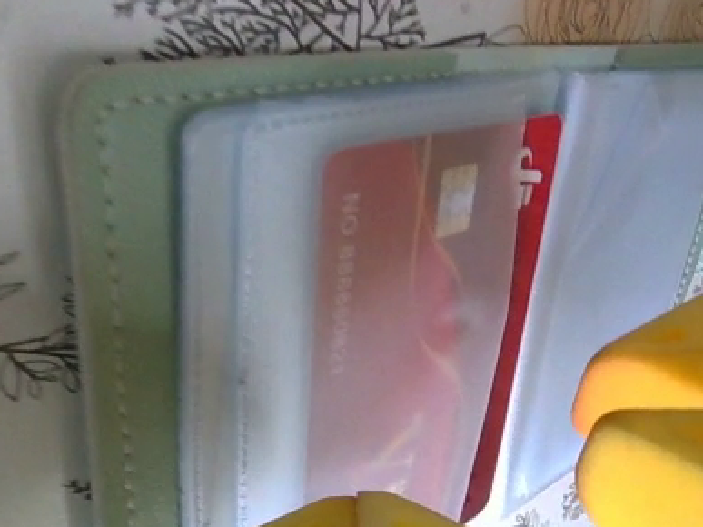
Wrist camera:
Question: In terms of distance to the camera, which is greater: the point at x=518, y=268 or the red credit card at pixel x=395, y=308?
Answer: The point at x=518, y=268.

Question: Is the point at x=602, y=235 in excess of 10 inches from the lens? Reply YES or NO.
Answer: NO.

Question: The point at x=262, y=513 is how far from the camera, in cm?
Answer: About 11 centimeters.

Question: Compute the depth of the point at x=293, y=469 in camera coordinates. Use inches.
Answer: About 4 inches.

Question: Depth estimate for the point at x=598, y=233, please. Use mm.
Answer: About 149 millimeters.

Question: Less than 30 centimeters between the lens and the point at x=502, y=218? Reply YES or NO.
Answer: YES.

